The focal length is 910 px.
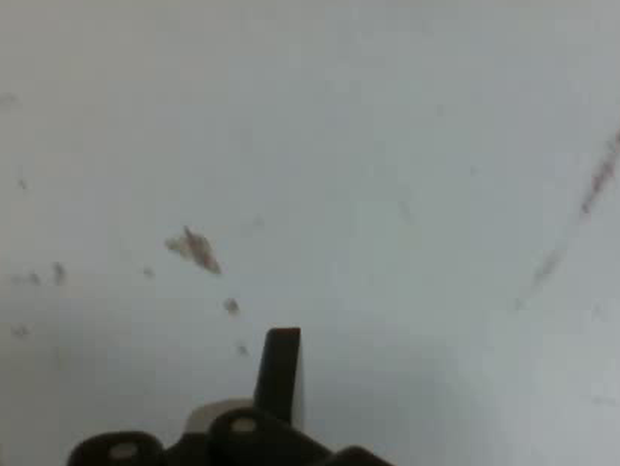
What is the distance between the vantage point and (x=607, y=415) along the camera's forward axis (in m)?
0.297

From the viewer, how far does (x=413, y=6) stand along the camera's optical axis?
0.321m

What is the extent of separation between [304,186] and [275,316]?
0.148 ft

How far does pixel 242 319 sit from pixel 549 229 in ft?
0.354

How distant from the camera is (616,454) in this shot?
0.295m

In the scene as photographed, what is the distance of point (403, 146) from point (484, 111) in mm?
31

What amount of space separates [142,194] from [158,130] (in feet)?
0.074

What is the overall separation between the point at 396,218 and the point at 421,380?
55 mm

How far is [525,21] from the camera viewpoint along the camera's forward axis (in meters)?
0.320

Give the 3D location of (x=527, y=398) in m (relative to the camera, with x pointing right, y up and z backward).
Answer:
(0.071, -0.055, -0.298)

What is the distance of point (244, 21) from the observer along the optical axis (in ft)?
1.049

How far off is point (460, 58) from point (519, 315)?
0.091 meters

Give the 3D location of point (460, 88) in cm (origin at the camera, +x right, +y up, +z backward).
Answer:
(5.2, 5.0, -31.6)

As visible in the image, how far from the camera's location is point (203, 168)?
0.311 m

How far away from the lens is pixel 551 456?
0.295m

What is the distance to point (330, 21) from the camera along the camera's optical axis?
32.0 centimetres

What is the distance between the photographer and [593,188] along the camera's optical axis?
0.310m

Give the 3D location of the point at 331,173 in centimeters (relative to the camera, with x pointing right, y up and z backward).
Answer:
(0.7, 2.0, -31.0)
